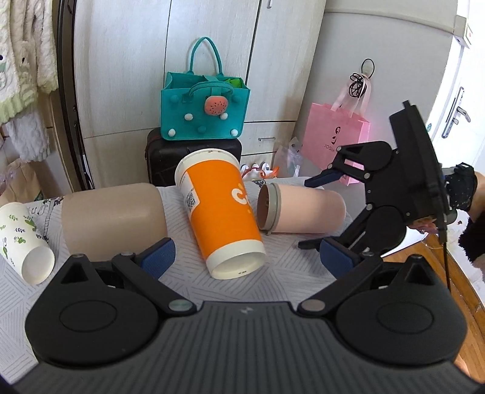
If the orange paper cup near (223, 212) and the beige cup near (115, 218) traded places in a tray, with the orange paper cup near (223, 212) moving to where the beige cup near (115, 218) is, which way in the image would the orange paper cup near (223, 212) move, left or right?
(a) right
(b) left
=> b
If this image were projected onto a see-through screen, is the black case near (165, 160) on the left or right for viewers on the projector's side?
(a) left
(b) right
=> a
